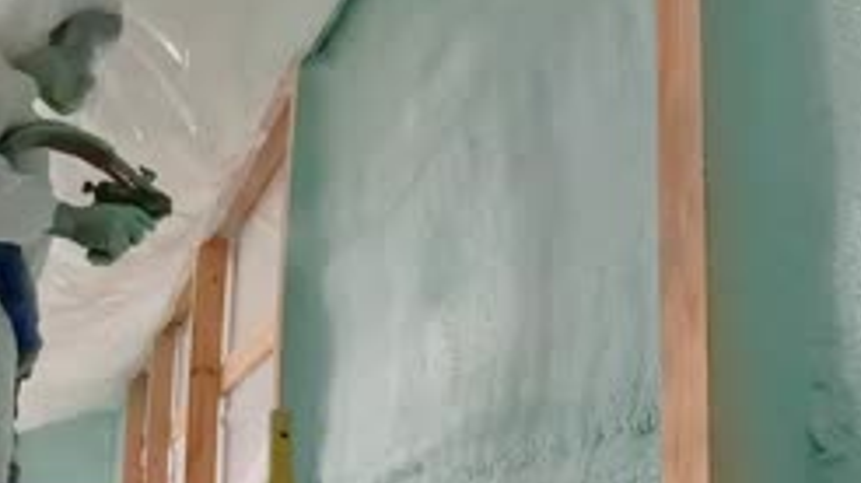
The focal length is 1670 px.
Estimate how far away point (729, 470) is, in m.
2.411
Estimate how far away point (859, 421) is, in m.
2.328
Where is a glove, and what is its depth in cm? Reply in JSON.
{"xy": [103, 229], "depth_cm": 373.1}
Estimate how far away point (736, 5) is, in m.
2.548
